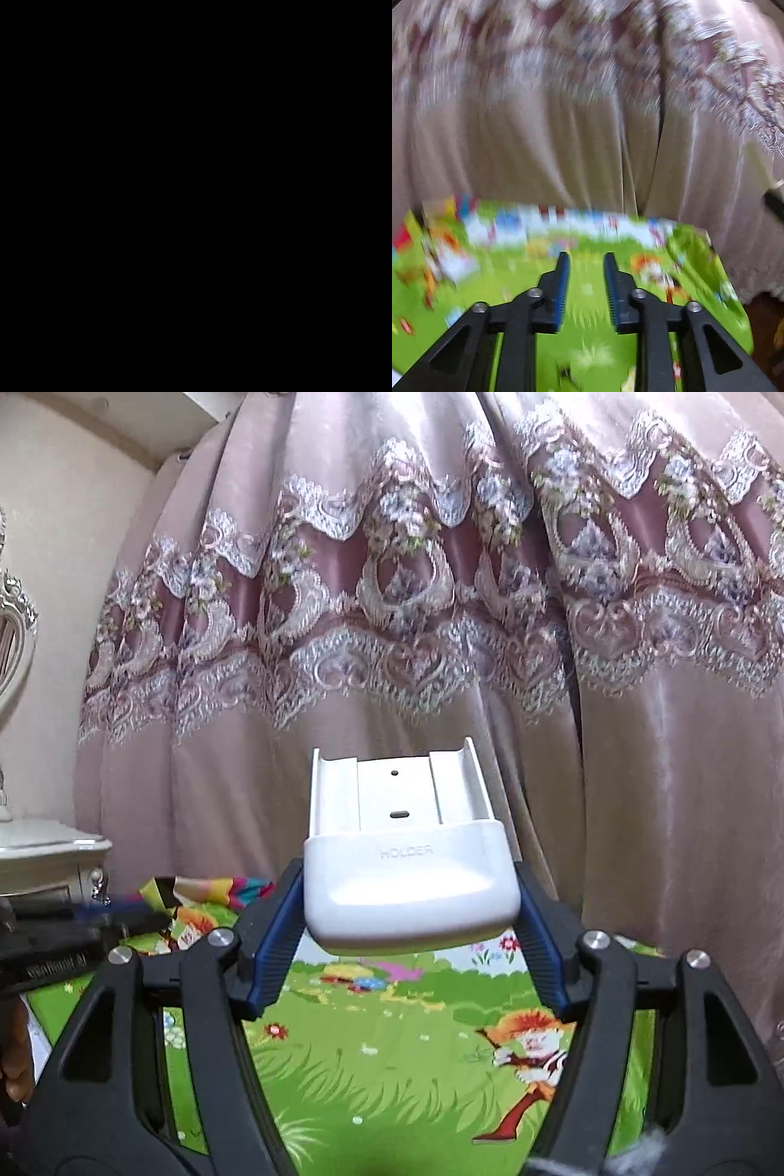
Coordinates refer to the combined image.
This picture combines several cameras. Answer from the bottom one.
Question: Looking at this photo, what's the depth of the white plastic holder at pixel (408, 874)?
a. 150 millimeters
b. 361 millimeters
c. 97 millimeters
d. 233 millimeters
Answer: c

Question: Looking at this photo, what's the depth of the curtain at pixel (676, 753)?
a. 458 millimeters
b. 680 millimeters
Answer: a

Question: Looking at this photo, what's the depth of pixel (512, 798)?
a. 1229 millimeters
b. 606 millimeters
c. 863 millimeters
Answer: b

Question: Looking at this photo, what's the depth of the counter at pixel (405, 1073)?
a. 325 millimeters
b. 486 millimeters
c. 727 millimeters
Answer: a

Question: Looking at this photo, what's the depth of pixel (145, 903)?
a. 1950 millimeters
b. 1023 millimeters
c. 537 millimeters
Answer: c

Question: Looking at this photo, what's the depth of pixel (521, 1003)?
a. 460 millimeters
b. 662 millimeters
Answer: a

